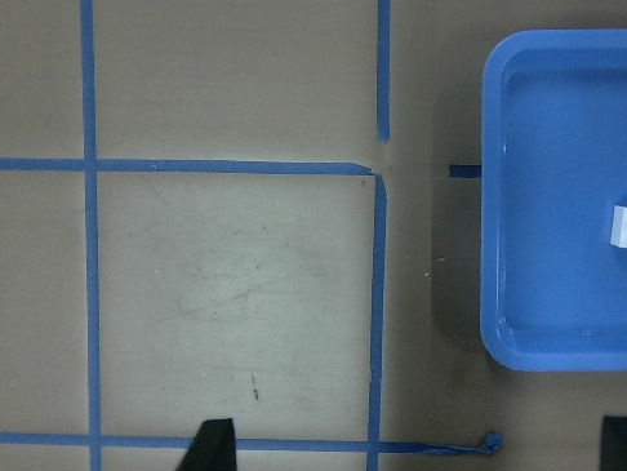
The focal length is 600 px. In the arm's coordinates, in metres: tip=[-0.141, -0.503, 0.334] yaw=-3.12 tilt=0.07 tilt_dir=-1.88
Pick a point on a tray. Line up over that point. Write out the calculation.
Tray: at (564, 324)
Where the gripper would land: (384, 257)
Offset right in the image ≈ 0.152 m
Offset up in the image ≈ -0.059 m
Image right, in the arm's axes = (cos(yaw), sin(yaw)) = (cos(-3.12), sin(-3.12)) = (-1.000, -0.022)
Image up, in the arm's axes = (-sin(yaw), cos(yaw)) = (0.022, -1.000)
Move = offset right * image right + offset up * image up = 0.152 * (-1.000, -0.022) + (-0.059) * (0.022, -1.000) = (-0.153, 0.056) m
Goal = tip + move = (-0.141, -0.503) + (-0.153, 0.056) = (-0.294, -0.447) m
Distance to move = sqrt((-0.153)^2 + 0.056^2) = 0.163 m
Lined up before the move (within 0.02 m)? 0.163 >= 0.02, so no
